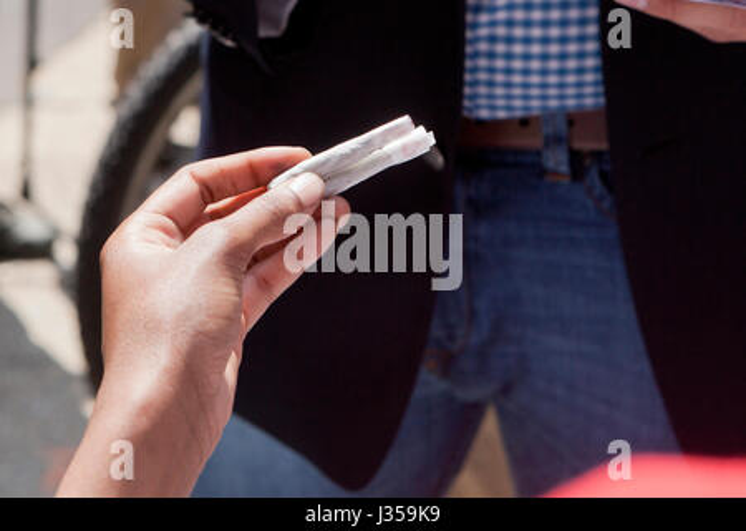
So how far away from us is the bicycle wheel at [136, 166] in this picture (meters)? 1.943m
